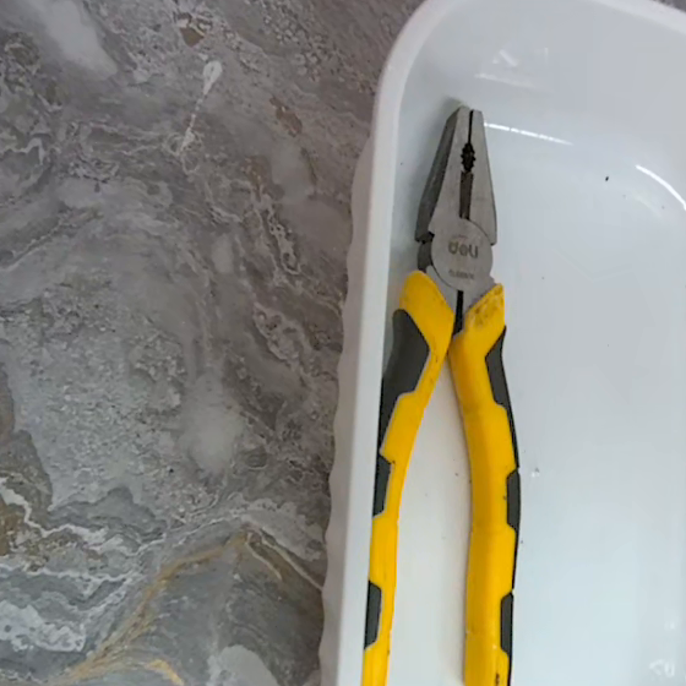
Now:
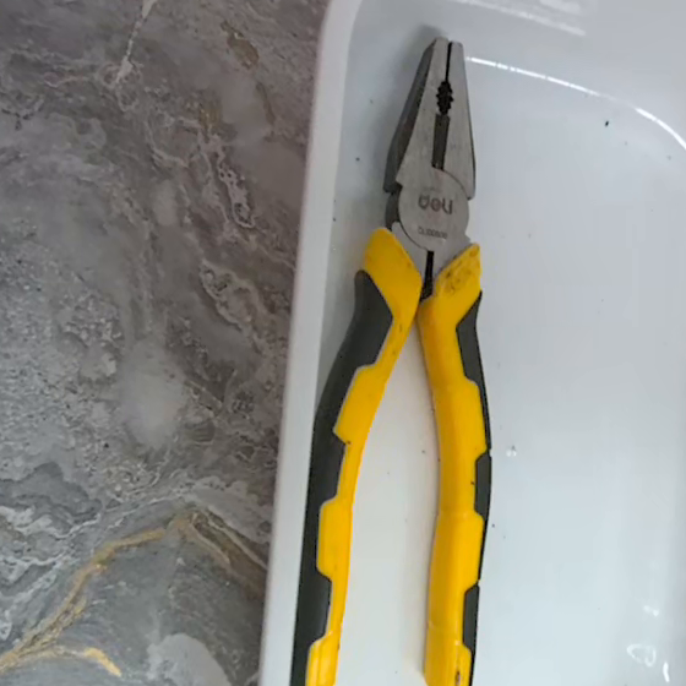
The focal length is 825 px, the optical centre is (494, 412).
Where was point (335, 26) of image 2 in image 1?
[387, 92]
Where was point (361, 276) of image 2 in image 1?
[401, 314]
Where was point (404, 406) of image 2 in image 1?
[440, 430]
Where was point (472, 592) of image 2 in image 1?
[507, 599]
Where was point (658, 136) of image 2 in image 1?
[652, 189]
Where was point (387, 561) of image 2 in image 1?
[429, 573]
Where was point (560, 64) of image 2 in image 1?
[565, 128]
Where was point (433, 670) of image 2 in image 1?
[472, 675]
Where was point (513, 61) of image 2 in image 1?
[525, 126]
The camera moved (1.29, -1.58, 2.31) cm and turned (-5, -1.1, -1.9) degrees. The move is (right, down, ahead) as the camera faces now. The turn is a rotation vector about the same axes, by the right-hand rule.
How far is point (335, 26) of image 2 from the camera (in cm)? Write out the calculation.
Match in image 1: (387, 92)
Lens distortion: small, but non-square pixels can throw off triangulation
Depth ~ 16.4 cm
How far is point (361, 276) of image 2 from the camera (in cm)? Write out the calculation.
Match in image 1: (401, 314)
Lens distortion: small, but non-square pixels can throw off triangulation
Depth ~ 22.0 cm
